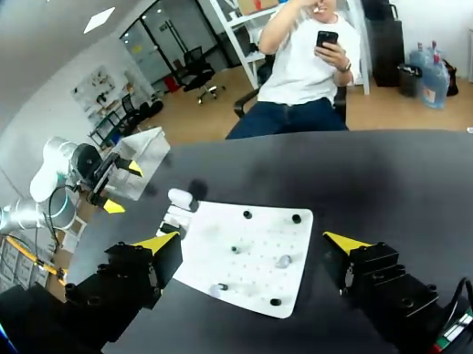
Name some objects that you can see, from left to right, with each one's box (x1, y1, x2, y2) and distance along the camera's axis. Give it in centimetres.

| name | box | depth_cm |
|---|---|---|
| white plastic bin | [106, 127, 170, 201] | 51.3 |
| black office chair | [118, 94, 145, 136] | 287.1 |
| white cylindrical part | [168, 188, 194, 210] | 33.6 |
| white perforated board | [173, 202, 313, 318] | 25.5 |
| black office chair | [184, 47, 217, 105] | 261.7 |
| white metal shelf | [228, 4, 284, 27] | 135.9 |

